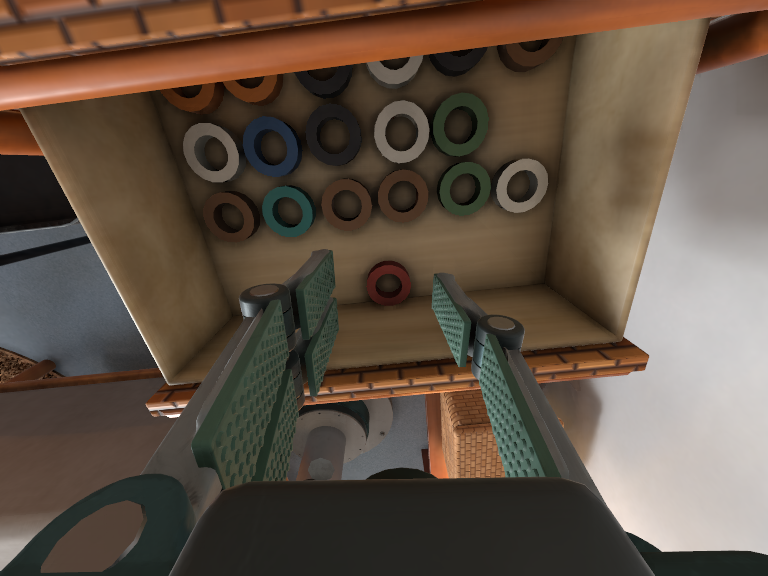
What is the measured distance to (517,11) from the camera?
0.110 meters

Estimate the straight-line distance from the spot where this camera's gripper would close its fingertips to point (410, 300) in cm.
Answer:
13.4

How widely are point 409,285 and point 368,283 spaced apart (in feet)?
0.139

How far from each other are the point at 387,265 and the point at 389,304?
0.044 metres

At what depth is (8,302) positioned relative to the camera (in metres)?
1.074

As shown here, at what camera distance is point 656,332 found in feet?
1.298

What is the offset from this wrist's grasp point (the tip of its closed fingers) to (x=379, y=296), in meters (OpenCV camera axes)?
(-0.005, -0.002, 0.120)

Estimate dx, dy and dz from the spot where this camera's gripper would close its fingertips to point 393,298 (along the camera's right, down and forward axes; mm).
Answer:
(9, 0, 121)

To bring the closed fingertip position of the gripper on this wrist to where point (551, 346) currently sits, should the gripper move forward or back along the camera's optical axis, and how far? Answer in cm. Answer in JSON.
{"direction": "forward", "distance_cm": 4.1}

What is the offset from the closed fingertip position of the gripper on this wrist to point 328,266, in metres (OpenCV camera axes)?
(-0.034, -0.024, -0.006)

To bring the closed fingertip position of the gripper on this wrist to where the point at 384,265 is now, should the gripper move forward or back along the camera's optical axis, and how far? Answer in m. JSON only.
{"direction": "forward", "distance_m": 0.106}

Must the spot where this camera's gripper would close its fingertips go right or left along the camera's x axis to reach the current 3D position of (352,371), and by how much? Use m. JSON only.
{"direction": "left", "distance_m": 0.025}

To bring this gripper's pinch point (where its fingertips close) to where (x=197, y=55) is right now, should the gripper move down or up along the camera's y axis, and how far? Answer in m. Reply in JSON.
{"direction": "up", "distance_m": 0.105}

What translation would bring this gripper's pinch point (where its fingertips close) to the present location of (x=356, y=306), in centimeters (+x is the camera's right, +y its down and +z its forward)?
(-3.1, 0.9, 13.2)

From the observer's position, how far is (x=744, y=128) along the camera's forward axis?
0.278 metres

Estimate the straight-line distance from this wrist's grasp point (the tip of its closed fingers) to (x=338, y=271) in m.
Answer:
0.136

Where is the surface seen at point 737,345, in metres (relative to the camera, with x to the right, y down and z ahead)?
(0.379, 0.062, 0.302)

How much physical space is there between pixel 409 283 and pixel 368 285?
0.042m

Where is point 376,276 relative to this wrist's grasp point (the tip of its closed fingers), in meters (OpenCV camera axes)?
(-0.008, -0.023, 0.111)

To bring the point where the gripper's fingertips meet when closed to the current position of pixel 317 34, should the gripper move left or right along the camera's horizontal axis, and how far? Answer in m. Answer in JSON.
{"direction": "left", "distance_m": 0.027}
